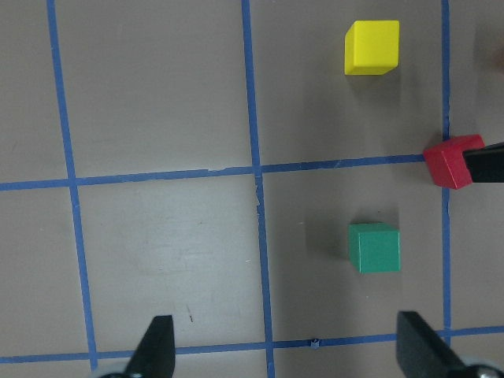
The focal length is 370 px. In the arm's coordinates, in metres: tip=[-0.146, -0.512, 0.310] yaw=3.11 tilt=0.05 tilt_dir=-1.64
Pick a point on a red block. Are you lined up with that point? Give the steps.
Red block: pixel (445, 161)
Spot straight below the gripper: (265, 219)
Gap right in the picture ≈ 0.206 m
Gap up in the picture ≈ 0.070 m
Picture right, in the arm's axes = (cos(yaw), sin(yaw)) = (cos(3.11), sin(3.11)) = (-1.000, 0.032)
Picture up, in the arm's axes = (-sin(yaw), cos(yaw)) = (-0.032, -1.000)
Move = gap right × picture right + gap up × picture up = 0.206 × (-1.000, 0.032) + 0.070 × (-0.032, -1.000) = (-0.208, -0.063) m
Goal = tip + move = (-0.146, -0.512) + (-0.208, -0.063) = (-0.354, -0.575) m
Distance to move = √((-0.208)² + (-0.063)²) = 0.217 m
Lined up (within 0.02 m)? 0.217 ≥ 0.02, so no
